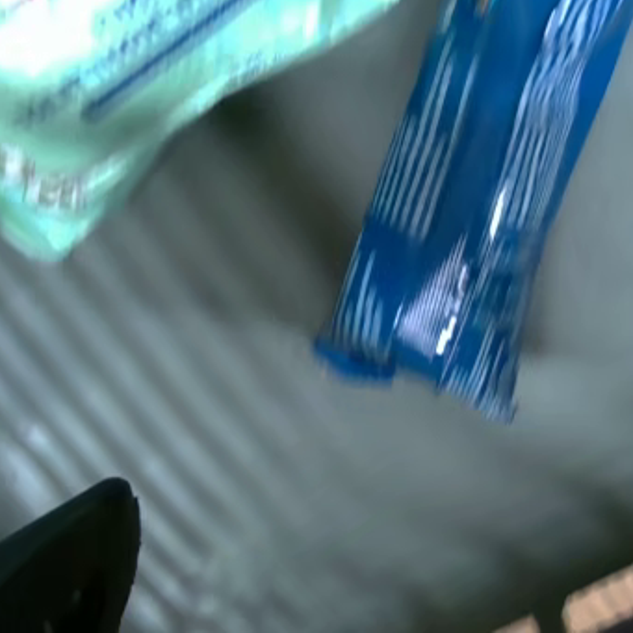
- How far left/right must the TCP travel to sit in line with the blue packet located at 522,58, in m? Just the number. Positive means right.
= 0.029
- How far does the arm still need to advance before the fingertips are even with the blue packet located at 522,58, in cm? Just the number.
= 7.2
